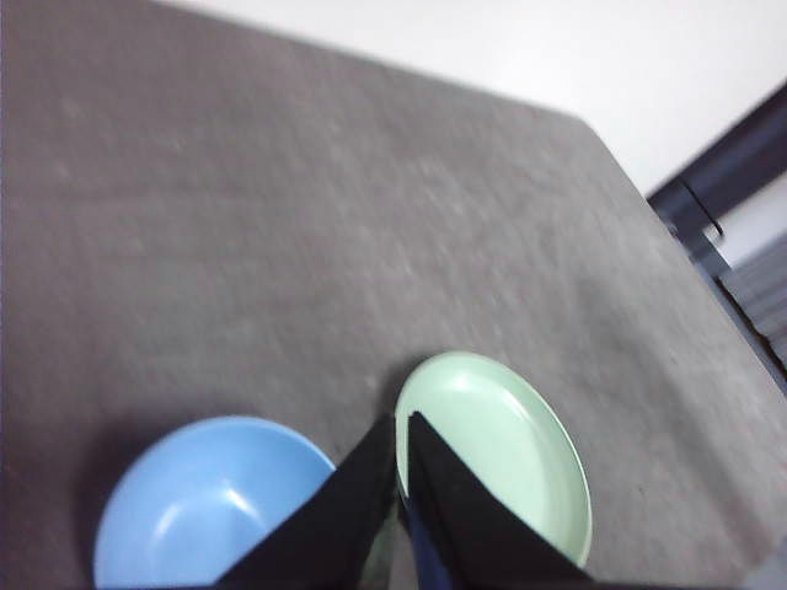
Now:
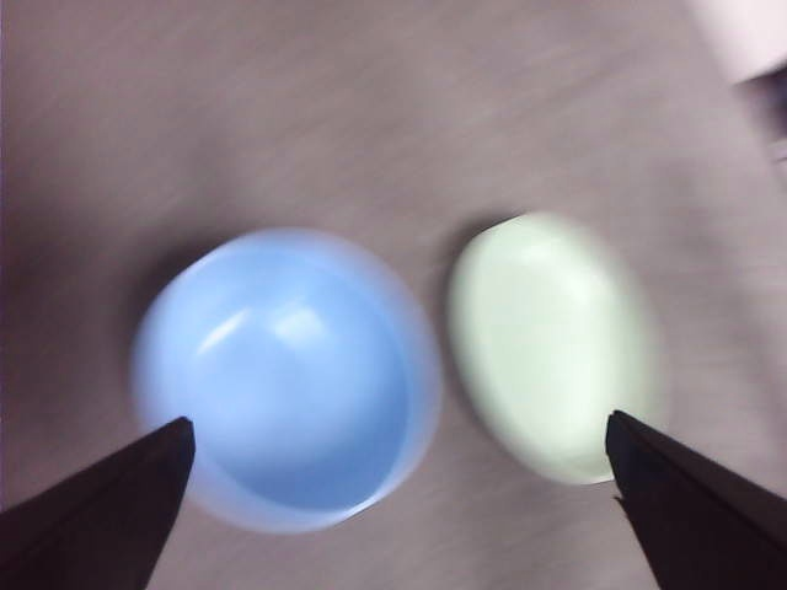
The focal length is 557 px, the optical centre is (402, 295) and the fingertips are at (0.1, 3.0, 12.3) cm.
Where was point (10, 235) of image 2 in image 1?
out of view
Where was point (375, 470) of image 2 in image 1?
out of view
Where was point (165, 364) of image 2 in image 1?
[122, 554]
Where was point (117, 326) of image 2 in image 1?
[75, 528]
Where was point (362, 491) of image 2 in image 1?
out of view
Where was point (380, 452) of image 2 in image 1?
out of view
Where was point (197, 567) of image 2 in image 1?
out of view
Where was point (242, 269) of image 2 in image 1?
[186, 456]
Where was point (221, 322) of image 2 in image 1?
[171, 506]
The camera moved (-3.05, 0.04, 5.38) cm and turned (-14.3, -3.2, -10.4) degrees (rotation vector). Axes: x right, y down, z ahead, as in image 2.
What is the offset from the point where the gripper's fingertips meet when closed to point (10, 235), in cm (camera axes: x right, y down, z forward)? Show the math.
Same point in image 1: out of view, so can't triangulate
Estimated depth ≈ 25.9 cm
Right of the camera = (x - centre x) * depth / focal length = (10 - 402) * 25.9 / 557 = -18.2 cm
Down from the camera = (y - centre y) * depth / focal length = (235 - 295) * 25.9 / 557 = -2.8 cm
Offset = (right, down, depth) - fingertips = (-18.2, -2.8, 25.9) - (0.1, 3.0, 12.3) = (-18.3, -5.8, 13.6) cm
Would closing now pinch that exact spot? no
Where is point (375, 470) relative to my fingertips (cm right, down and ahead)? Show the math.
Same point in image 1: out of view, so can't triangulate
Estimated depth ≈ 28.9 cm
Right of the camera = (x - centre x) * depth / focal length = (375 - 402) * 28.9 / 557 = -1.4 cm
Down from the camera = (y - centre y) * depth / focal length = (470 - 295) * 28.9 / 557 = 9.1 cm
Offset = (right, down, depth) - fingertips = (-1.4, 9.1, 28.9) - (0.1, 3.0, 12.3) = (-1.5, 6.1, 16.6) cm
Would closing now pinch that exact spot? no
